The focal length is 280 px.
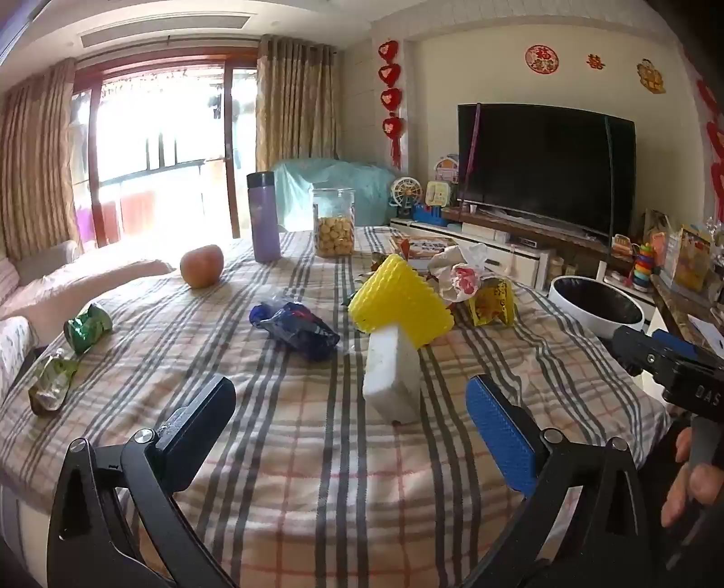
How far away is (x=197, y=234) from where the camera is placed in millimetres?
3337

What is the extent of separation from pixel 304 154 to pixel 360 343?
2.747m

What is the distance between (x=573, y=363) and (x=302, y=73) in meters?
3.127

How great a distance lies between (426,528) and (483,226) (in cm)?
171.6

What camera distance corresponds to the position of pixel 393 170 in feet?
7.338

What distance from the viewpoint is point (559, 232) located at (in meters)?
1.226

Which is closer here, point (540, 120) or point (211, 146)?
point (540, 120)

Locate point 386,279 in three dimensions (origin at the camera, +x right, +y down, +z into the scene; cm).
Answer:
(3.5, -1.7, 25.3)

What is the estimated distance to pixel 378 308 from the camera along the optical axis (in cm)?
25.5

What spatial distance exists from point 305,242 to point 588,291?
0.695 meters

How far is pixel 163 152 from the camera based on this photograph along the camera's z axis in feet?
9.100

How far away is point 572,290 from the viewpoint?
42.6 centimetres

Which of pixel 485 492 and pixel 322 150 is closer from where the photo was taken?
pixel 485 492

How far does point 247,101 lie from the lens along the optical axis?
95.40 inches

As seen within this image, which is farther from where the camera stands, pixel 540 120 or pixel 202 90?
pixel 202 90

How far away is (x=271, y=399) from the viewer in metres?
0.237

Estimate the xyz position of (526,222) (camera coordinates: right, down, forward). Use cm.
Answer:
(105.8, -44.8, 137.3)
